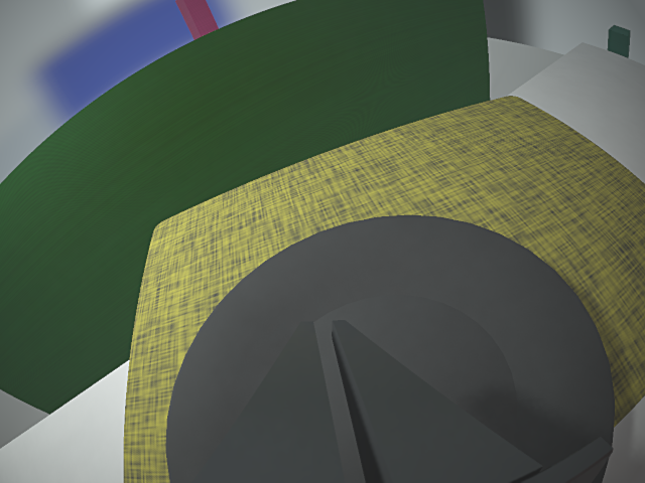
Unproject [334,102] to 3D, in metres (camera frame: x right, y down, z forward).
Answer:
(0.030, -0.305, 0.613)

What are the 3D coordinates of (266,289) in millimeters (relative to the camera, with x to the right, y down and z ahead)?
(-40, 35, 215)

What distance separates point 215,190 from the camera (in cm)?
56.4

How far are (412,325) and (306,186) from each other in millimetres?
191

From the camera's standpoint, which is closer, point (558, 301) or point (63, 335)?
point (558, 301)

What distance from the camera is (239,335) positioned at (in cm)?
19.7

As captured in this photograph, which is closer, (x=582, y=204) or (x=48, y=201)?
(x=582, y=204)

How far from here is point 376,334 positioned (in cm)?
18.5

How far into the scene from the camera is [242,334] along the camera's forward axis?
0.648ft

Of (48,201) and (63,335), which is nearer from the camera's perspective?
(48,201)

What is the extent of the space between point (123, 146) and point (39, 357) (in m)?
0.575

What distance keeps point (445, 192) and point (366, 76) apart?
0.495 m

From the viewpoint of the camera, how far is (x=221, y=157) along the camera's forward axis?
535mm

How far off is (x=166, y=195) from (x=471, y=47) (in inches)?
39.20

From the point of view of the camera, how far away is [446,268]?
19.5 centimetres

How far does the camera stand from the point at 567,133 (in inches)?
10.61

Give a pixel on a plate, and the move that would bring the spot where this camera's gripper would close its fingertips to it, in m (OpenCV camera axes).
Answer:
[424, 317], offset (0.066, 0.011, 0.057)

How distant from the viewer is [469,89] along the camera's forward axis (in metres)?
0.860
